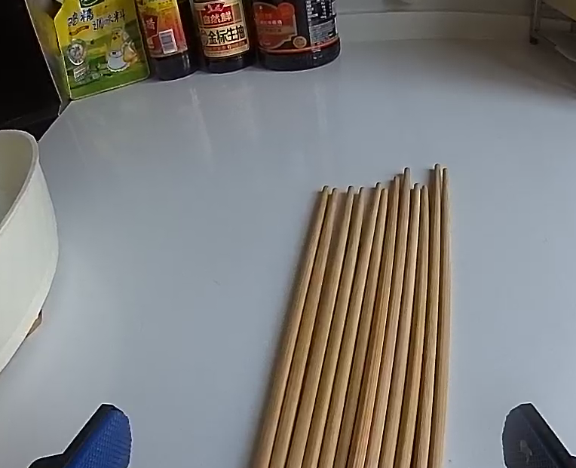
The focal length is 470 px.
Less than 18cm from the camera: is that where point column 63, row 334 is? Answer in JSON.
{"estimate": false}
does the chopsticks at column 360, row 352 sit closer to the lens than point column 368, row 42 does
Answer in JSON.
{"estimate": true}
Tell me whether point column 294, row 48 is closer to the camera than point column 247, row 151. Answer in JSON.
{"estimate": false}
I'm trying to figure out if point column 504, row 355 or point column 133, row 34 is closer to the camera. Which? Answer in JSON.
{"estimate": "point column 504, row 355"}
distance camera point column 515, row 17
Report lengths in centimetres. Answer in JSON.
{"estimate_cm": 55.0}
